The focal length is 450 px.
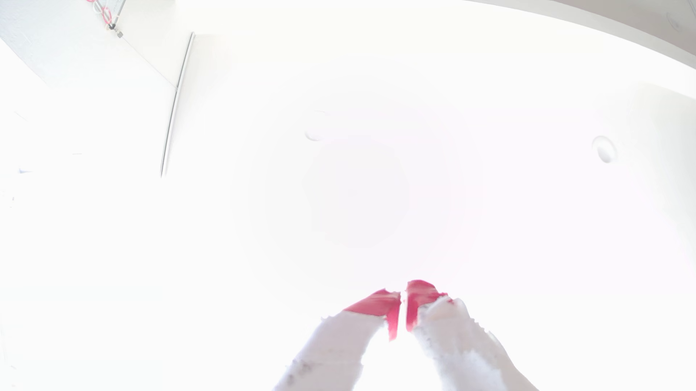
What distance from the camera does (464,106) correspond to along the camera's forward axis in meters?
0.490

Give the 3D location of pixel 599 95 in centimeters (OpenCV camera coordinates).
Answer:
(31.0, -14.6, 50.2)

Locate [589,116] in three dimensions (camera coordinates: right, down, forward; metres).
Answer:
(0.287, -0.114, 0.498)

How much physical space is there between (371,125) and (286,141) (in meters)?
0.094

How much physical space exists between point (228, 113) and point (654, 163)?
1.845 feet

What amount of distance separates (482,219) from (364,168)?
5.55 inches

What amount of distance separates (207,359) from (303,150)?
0.259 meters

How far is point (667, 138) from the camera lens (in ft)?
1.655

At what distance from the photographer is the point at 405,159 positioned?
0.481 metres

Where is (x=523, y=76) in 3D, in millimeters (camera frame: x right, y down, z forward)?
(194, -157, 498)

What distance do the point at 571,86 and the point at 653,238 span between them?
0.238 metres

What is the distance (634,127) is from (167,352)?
2.170 ft

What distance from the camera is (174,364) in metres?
0.441

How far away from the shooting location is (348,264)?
46.8 cm

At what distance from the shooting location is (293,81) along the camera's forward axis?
18.98 inches

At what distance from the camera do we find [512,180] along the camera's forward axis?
0.485 metres

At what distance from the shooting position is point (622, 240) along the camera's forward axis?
1.596 ft

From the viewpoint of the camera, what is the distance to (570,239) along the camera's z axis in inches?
19.01
